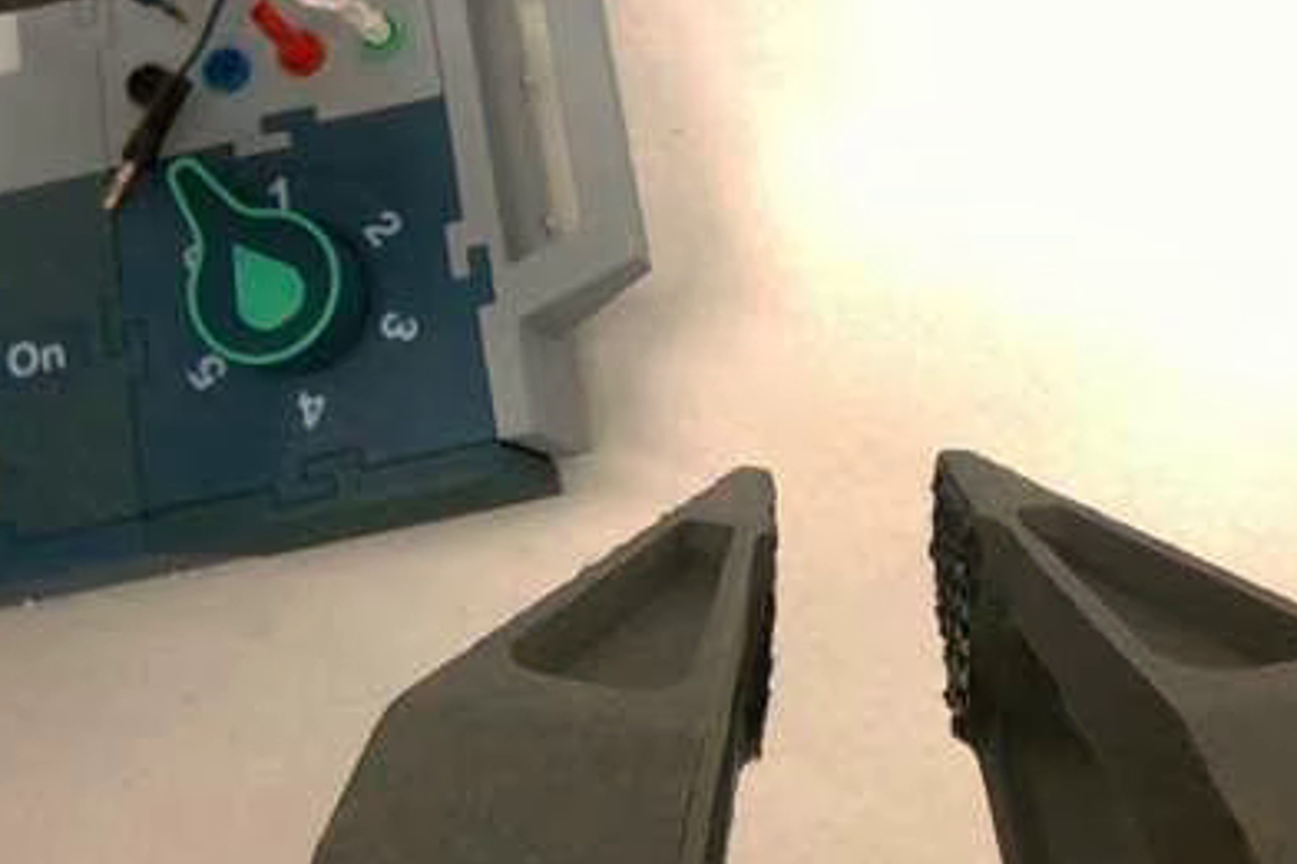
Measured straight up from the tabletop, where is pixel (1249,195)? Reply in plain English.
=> It's 0.0 cm up.
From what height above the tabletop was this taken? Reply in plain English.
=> It's 45.9 cm up.
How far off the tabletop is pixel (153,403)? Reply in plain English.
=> It's 8.8 cm up.
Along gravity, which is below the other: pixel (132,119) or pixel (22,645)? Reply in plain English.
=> Pixel (22,645) is lower.
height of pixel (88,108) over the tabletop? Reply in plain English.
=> It's 8.8 cm up.
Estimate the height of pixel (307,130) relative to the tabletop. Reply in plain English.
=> It's 8.8 cm up.
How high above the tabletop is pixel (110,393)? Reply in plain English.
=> Its height is 8.8 cm.
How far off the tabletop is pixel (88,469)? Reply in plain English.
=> It's 8.9 cm up.
